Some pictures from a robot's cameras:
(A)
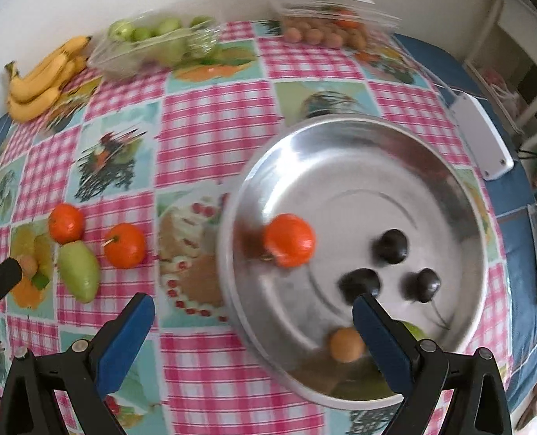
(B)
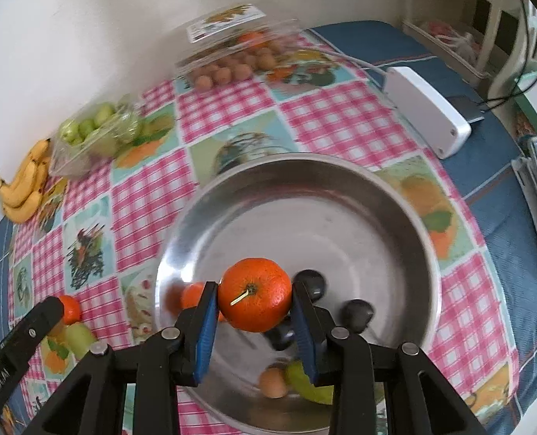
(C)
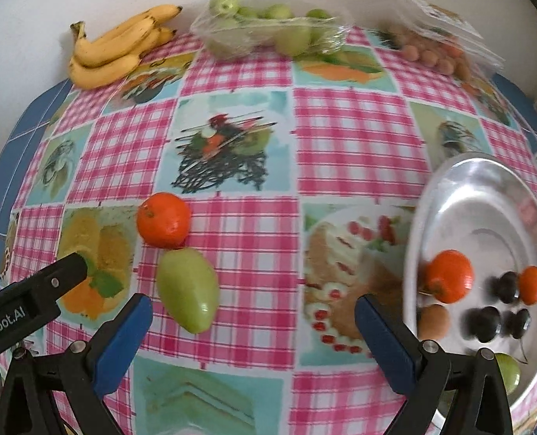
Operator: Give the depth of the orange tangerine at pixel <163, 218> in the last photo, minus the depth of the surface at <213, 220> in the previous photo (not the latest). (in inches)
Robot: -2.8 inches
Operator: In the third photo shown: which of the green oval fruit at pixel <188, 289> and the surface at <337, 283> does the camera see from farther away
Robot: the surface at <337, 283>
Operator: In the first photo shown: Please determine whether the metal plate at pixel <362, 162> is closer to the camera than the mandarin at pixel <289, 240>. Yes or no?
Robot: no
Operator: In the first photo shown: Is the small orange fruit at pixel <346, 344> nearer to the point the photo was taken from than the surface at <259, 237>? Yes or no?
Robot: yes
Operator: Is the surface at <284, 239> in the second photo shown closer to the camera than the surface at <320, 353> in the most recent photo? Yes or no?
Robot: no
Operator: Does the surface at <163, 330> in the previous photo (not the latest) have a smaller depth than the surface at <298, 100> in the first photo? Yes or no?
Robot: yes
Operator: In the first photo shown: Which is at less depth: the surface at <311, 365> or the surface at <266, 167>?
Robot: the surface at <311, 365>
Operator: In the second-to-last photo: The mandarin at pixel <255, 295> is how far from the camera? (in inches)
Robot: roughly 4.0 inches
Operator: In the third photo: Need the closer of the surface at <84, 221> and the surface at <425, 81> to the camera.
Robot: the surface at <84, 221>
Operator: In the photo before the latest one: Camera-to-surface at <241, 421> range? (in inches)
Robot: roughly 5.0 inches
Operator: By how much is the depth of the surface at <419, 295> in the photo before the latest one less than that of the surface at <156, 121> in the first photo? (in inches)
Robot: 2.8 inches
